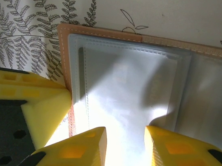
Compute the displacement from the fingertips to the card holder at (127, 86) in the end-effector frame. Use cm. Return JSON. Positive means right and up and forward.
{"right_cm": 0.1, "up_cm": 2.5, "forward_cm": 1.4}
